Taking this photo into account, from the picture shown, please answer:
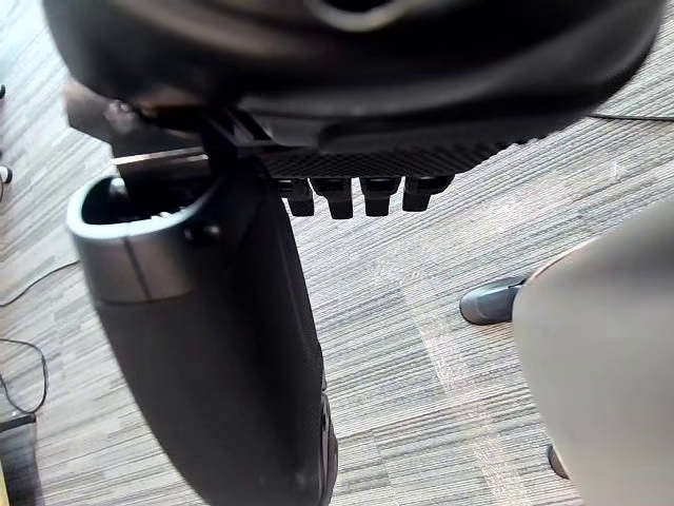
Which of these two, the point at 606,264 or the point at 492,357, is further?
the point at 492,357

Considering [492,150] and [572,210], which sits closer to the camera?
[492,150]

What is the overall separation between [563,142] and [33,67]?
1660 millimetres

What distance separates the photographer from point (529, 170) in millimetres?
528

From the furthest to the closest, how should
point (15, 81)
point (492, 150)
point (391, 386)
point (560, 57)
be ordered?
point (15, 81) > point (391, 386) > point (492, 150) > point (560, 57)

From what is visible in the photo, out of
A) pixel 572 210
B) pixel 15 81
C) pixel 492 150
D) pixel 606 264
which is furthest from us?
pixel 15 81

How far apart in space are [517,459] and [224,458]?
0.613 metres

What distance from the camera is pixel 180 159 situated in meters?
0.045

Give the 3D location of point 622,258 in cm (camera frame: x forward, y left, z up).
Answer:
(18.0, -15.9, -0.1)

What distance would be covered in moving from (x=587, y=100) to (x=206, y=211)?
5.8cm

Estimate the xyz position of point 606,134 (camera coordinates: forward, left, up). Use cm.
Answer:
(49.6, -41.2, 19.4)

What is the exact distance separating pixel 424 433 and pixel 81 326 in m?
0.962

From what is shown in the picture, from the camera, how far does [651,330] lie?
16.2cm

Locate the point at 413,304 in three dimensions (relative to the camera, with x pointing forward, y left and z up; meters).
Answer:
(0.580, -0.125, -0.086)

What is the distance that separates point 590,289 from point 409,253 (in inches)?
15.84

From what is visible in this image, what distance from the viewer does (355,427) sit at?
60.0cm

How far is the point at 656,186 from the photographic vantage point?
470mm

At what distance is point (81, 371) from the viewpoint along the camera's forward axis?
0.878m

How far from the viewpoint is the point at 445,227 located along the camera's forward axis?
56.8cm

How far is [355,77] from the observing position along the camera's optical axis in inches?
1.59

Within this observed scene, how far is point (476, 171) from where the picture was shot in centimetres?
55.6

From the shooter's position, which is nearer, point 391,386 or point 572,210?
point 572,210

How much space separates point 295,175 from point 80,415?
46.42 inches
